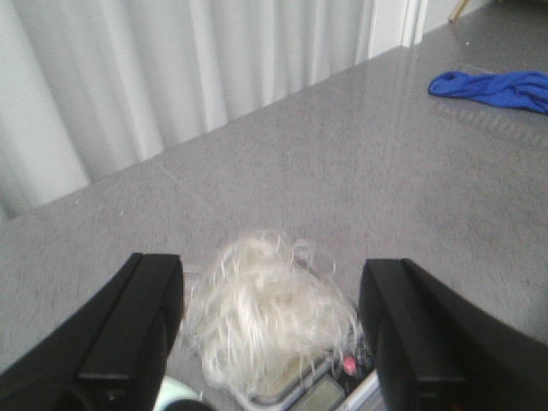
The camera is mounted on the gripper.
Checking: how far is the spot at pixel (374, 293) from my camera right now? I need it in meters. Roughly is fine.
0.10
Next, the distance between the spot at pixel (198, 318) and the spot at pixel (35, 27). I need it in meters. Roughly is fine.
0.41
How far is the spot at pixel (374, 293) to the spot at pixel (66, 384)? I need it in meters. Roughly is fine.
0.07
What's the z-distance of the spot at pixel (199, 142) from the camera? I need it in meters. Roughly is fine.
0.73
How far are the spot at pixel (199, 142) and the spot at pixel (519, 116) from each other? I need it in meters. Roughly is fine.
0.57
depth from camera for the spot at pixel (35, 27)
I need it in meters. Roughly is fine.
0.53
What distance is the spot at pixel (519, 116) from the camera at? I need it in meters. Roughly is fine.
0.75
